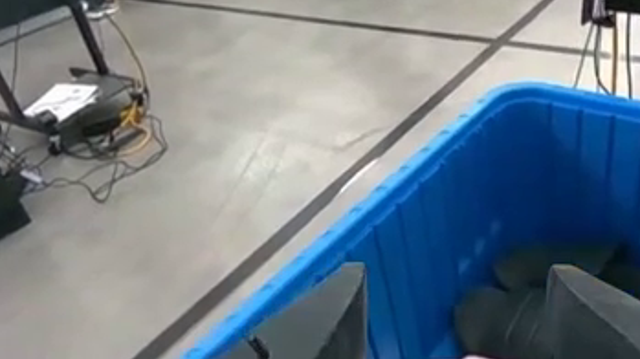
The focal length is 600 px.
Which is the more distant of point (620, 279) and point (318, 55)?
point (318, 55)
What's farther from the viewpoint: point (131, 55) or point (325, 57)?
point (131, 55)
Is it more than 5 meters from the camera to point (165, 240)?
No.
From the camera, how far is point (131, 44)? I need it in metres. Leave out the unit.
4.11
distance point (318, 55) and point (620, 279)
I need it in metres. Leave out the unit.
2.92
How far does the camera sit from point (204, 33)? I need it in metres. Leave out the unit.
4.03
